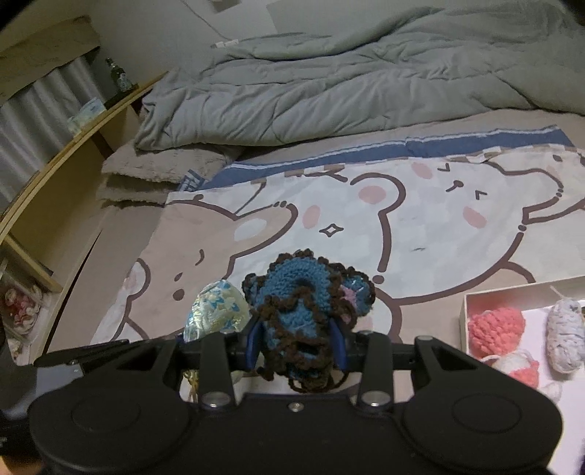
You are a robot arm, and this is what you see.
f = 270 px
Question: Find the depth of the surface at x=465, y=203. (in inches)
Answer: around 14.0 in

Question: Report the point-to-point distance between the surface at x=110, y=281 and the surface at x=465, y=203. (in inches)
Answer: around 30.4 in

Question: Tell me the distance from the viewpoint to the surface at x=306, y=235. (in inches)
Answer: around 16.7 in

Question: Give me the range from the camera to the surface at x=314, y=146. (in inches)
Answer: around 24.9 in

